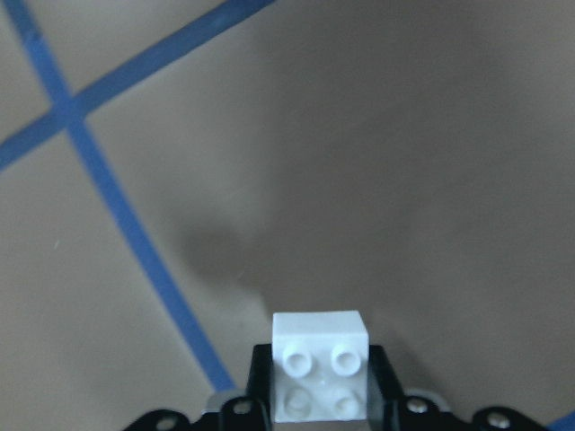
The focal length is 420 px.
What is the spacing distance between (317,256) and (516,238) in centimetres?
9.4

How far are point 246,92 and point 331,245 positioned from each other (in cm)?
8.2

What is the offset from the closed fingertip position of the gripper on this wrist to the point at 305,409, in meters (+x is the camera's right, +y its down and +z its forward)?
(-0.007, 0.007, -0.020)

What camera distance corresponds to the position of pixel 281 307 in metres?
0.20

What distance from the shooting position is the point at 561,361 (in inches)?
8.00

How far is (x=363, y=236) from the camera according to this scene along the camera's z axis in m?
0.20

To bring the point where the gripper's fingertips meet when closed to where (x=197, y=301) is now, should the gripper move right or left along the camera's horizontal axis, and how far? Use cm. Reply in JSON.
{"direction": "left", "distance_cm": 5.8}

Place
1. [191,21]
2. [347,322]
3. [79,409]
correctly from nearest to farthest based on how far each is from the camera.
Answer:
1. [347,322]
2. [191,21]
3. [79,409]

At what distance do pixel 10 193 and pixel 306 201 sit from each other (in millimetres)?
146

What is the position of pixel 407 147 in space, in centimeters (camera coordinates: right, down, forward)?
(5.4, -3.2, 19.3)

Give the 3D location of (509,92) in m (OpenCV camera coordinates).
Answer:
(0.100, -0.056, 0.189)

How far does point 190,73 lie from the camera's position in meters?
0.19

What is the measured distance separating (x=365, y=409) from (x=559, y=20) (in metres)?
0.18

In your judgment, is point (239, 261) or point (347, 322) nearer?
point (347, 322)

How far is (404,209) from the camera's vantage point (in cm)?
19.6

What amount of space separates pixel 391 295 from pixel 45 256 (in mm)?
172

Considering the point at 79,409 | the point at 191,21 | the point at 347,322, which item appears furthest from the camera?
the point at 79,409

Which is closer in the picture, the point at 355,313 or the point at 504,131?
the point at 355,313

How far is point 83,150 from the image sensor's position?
0.656ft

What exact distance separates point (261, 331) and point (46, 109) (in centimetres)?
15.0

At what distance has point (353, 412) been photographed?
5.18 inches

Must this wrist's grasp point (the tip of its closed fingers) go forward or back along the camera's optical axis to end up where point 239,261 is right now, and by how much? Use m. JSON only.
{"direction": "forward", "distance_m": 0.042}

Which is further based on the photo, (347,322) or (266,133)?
(266,133)

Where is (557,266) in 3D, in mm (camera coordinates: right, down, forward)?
(127, 23, 198)

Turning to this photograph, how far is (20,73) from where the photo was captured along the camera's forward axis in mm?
197

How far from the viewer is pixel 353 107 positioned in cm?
19.2

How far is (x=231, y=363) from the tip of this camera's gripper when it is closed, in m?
0.07
